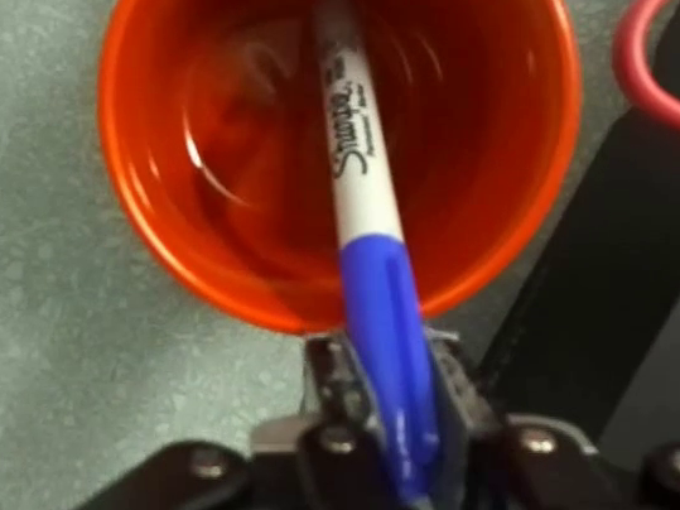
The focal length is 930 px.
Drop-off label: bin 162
Operator: Find the depth of pixel column 239, row 345.
Robot: 268 millimetres
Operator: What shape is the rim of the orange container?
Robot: The rim is round.
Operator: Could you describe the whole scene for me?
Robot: A Sharpie with a white body and a blue cap is held between the gripper's jaws, with its far end over a shiny orange container. The container sits on a speckled grey-green surface. To the right there is a dark object and part of a pinkish-red loop.
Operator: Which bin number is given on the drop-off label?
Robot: Bin 162.
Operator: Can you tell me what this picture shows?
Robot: A gripper seen from its own camera is holding a marker over a round, open container on a speckled surface.
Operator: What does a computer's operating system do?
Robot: It manages the computer's hardware and lets other programs run.
Operator: What's the z-distance of the marker located at column 366, row 192 from the camera?
Robot: 180 millimetres
